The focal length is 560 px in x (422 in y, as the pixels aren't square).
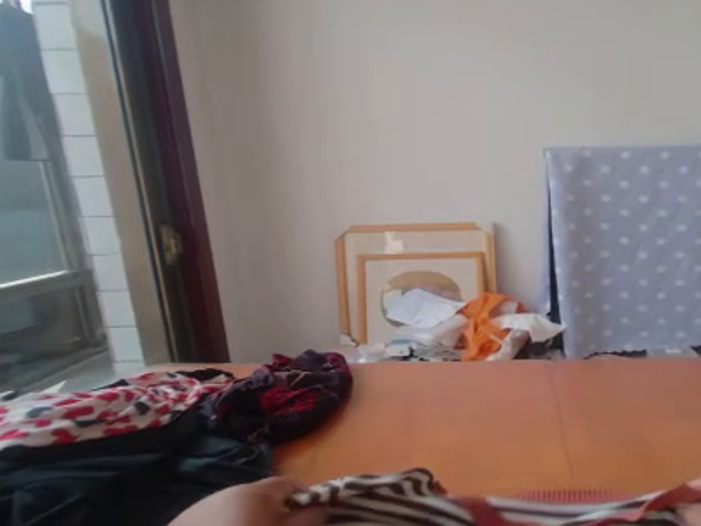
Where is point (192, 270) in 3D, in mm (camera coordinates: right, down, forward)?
(-425, 26, 1750)

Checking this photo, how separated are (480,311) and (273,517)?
119.9 centimetres

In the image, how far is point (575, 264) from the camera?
1369 mm

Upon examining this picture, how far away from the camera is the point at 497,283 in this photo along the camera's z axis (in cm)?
165.3

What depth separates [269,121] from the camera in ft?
5.53

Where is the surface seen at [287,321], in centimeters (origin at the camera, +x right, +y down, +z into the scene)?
(-18.9, 25.6, 196.9)

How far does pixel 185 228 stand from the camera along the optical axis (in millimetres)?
1678

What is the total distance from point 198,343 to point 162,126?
788 mm

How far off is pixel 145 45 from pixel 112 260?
2.507 ft

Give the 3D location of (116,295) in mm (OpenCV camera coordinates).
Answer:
(-643, 124, 1841)

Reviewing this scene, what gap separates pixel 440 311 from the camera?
5.531ft

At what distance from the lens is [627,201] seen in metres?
1.32

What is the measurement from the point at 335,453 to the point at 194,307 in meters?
1.14

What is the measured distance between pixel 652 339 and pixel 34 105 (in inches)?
106.22

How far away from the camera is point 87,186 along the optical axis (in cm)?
174.1

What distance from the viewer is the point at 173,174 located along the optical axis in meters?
1.61

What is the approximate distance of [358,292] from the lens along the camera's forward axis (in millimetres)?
1850
